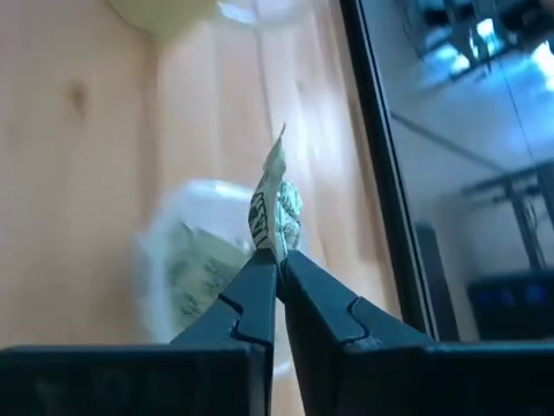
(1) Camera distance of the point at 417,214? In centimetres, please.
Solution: 221.0 centimetres from the camera.
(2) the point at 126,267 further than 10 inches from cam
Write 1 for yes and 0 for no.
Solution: 0
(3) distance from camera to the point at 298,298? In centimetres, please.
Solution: 8.8 centimetres from the camera.
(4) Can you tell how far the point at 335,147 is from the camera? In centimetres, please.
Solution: The camera is 34.6 centimetres from the point at 335,147.
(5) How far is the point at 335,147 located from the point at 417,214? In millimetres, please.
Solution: Roughly 2010 millimetres in a straight line.
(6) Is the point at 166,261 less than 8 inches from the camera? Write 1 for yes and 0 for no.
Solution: 1
